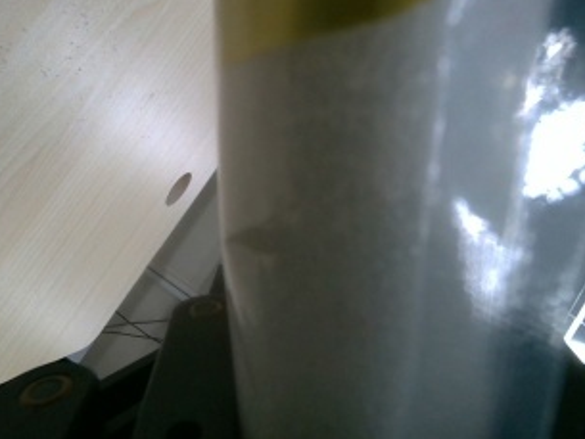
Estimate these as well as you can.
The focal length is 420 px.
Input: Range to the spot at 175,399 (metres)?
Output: 0.059 meters
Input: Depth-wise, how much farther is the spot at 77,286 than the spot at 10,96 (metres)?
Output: 0.226 meters
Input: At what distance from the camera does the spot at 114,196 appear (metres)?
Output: 0.393 meters
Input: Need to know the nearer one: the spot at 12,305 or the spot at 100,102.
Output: The spot at 100,102
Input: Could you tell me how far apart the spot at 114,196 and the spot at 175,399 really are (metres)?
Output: 0.370 meters
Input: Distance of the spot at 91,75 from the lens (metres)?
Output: 0.265 meters
